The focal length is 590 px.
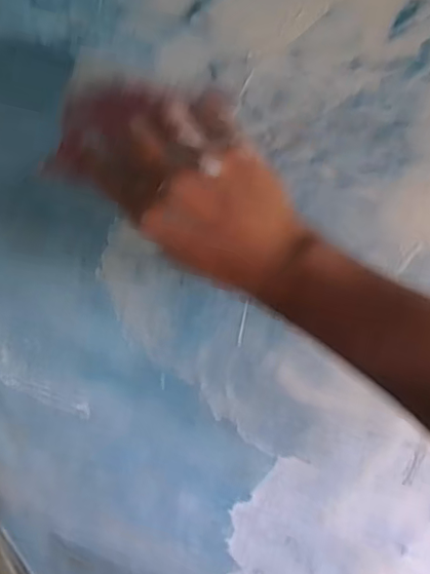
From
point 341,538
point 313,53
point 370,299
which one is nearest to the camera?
point 370,299

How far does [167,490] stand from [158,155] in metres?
0.617

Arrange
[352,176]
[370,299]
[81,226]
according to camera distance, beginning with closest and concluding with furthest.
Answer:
[370,299] → [352,176] → [81,226]

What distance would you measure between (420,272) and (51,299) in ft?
1.209

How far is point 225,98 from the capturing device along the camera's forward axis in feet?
1.366

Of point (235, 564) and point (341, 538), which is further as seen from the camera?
point (235, 564)

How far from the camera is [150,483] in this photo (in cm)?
84.1

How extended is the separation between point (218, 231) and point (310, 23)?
14.8 centimetres

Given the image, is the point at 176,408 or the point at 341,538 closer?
the point at 176,408

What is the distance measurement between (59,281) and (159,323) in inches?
4.51

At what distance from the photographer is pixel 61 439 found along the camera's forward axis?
0.820 m

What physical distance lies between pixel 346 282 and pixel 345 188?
0.124 m

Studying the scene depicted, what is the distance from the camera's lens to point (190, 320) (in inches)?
23.11

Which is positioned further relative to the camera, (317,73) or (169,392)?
(169,392)

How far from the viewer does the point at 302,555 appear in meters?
0.850

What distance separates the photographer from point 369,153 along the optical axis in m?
0.423

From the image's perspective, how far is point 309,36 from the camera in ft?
1.236

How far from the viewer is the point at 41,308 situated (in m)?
0.645

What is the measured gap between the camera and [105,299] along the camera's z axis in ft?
1.963

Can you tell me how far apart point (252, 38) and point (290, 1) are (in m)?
0.034

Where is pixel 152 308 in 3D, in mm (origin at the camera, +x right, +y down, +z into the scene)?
(-63, 21, 590)

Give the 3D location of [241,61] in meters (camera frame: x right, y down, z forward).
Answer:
(0.018, -0.154, 0.399)

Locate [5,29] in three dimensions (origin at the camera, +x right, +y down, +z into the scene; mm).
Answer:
(-159, -195, 424)
